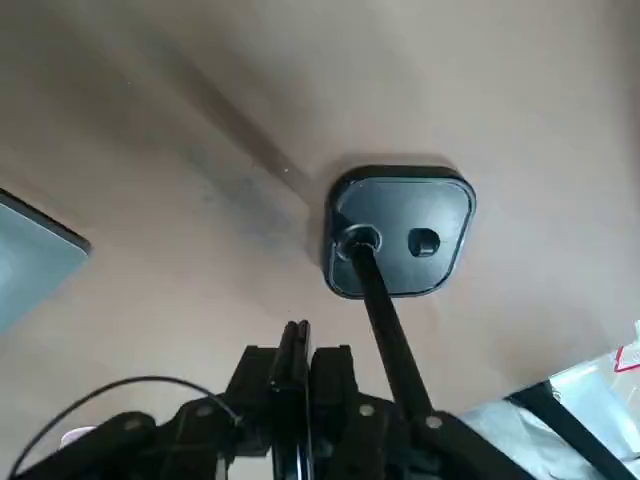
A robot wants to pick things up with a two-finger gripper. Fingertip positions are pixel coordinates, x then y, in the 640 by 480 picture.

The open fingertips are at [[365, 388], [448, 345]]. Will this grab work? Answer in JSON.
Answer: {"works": true}

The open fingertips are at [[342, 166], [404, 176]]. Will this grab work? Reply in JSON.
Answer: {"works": false, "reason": "finger_hits_object"}

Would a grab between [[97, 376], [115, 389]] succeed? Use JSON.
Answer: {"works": true}

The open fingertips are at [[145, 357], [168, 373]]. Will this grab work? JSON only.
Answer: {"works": false, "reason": "finger_hits_object"}

